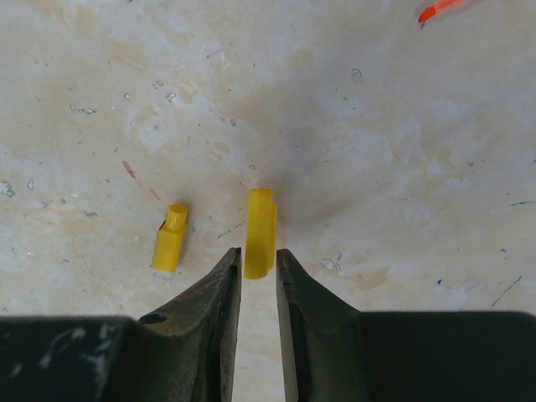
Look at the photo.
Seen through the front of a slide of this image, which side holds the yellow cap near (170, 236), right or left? left
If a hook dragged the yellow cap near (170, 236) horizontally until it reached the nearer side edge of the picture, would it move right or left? left
